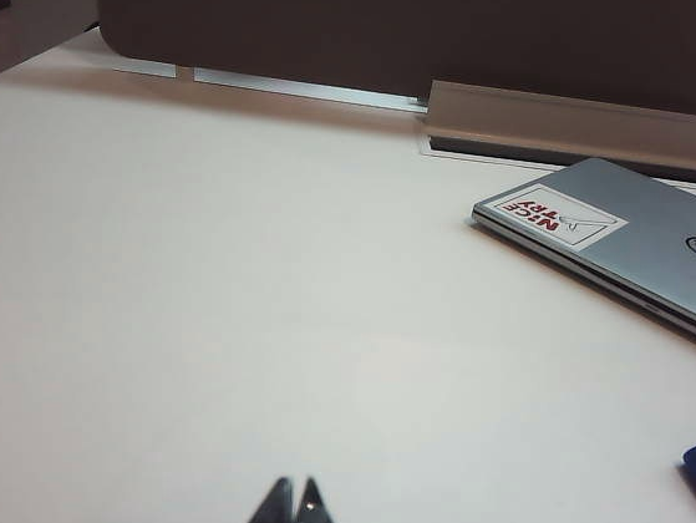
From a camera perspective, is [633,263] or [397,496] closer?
[397,496]

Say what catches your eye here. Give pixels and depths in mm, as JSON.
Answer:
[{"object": "white-and-red sticker", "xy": [559, 214], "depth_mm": 487}]

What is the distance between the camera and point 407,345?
0.35m

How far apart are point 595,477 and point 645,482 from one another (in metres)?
0.03

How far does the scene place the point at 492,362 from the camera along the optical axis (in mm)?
341

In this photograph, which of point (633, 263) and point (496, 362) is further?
point (633, 263)

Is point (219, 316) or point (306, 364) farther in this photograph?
point (219, 316)

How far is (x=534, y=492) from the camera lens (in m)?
0.27

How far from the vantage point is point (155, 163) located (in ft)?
1.72

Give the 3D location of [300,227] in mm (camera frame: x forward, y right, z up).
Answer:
(457, -38, 28)

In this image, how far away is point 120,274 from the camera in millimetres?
373

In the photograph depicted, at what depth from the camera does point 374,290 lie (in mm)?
392

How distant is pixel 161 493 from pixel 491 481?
151 millimetres

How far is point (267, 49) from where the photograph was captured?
720mm

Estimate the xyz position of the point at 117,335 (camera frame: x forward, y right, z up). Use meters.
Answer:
(0.323, -0.131, -0.042)

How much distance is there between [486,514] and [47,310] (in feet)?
0.87

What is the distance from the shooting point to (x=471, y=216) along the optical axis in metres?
0.51

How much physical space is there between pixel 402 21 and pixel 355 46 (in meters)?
0.06
